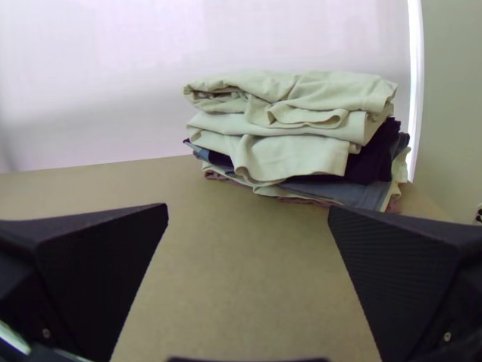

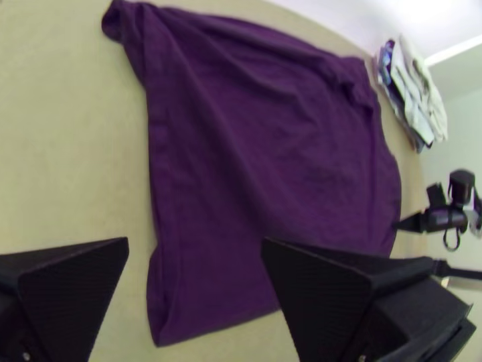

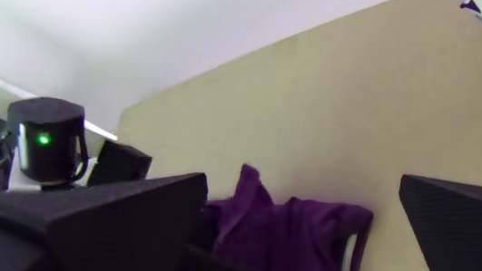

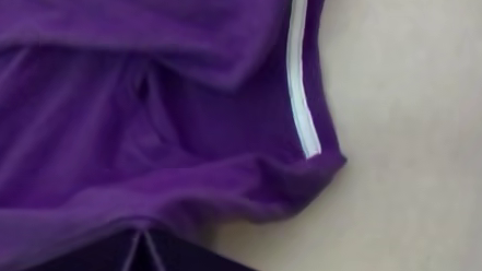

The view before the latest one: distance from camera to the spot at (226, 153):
47.9 cm
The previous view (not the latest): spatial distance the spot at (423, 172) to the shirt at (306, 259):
14.8 cm
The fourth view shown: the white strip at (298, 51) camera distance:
20.7 cm
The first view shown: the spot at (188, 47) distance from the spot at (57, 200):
43.4 cm
